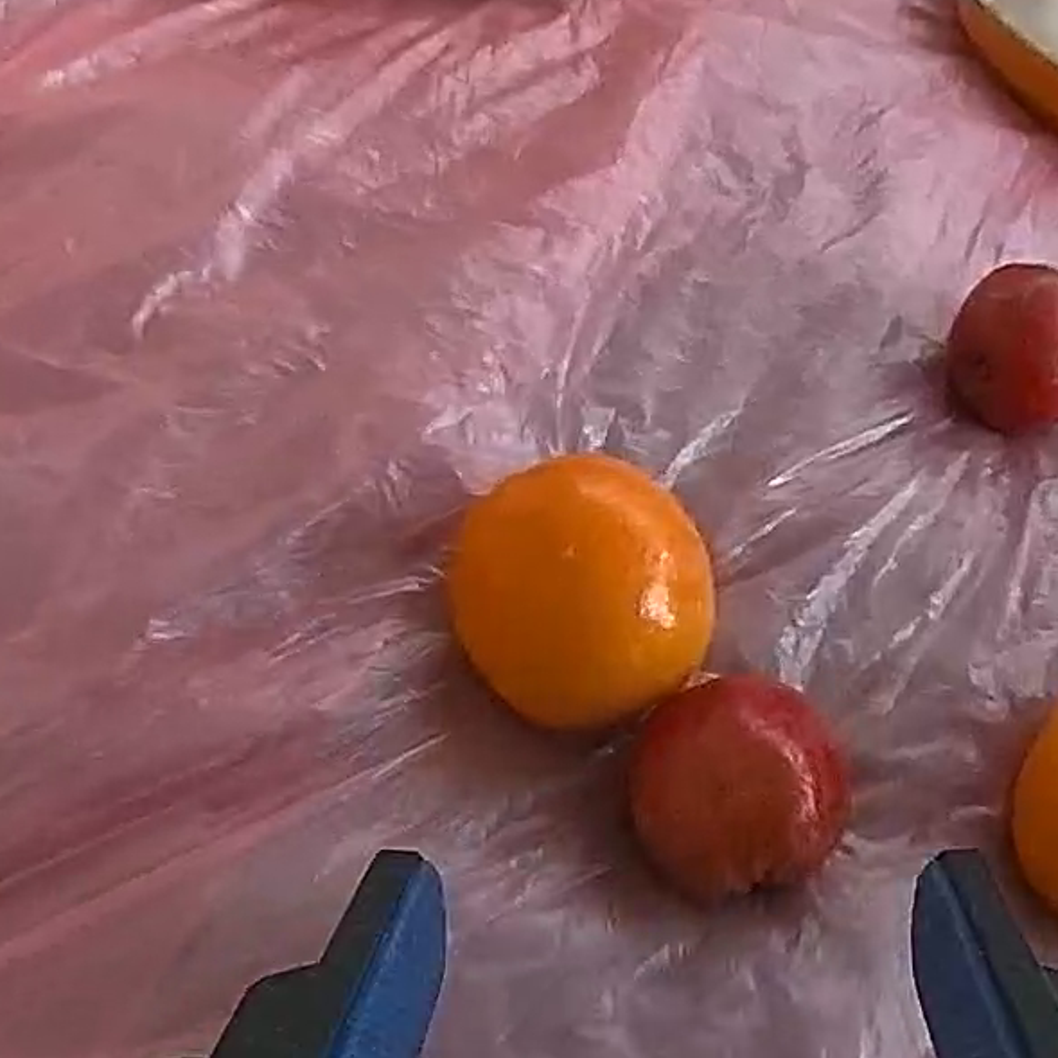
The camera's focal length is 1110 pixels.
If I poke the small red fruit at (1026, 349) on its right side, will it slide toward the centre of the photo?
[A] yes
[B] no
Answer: A
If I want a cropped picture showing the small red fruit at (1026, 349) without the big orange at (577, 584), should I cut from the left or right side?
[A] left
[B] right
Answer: A
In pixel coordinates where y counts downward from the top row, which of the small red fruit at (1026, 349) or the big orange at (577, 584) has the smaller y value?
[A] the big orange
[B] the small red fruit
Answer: B
